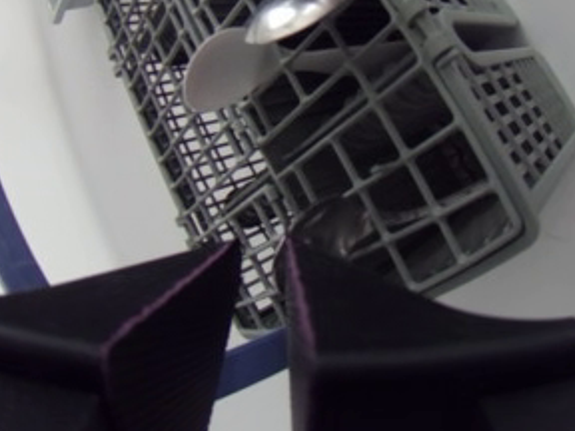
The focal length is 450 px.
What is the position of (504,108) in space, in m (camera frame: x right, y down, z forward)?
(0.064, -0.029, 0.121)

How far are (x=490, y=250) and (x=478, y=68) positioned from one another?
2.02 inches

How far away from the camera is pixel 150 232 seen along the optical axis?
537mm

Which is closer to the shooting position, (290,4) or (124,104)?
(290,4)

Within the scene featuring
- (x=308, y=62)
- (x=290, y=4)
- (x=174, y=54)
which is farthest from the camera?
(x=174, y=54)

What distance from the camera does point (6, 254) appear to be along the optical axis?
0.300ft

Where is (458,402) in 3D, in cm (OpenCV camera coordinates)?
(1.8, 2.1, 4.4)

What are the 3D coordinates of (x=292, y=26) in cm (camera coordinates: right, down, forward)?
(0.1, -4.5, 10.2)

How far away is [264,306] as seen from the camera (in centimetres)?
18.7

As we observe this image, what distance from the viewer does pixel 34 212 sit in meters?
0.61

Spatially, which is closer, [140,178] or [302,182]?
[302,182]

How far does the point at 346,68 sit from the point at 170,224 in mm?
399

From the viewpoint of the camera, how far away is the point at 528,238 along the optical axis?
100 millimetres

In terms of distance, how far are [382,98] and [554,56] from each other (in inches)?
4.80

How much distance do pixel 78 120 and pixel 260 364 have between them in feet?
2.02

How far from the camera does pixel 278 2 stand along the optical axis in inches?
4.06

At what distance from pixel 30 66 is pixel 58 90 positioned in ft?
0.28

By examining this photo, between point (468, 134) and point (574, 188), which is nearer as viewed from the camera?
point (468, 134)

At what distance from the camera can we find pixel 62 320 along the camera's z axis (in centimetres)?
5.0

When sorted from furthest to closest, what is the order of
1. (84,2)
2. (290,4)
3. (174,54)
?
(84,2) → (174,54) → (290,4)

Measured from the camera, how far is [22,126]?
638mm

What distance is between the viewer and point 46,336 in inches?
1.66

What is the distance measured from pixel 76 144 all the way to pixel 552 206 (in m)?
0.66
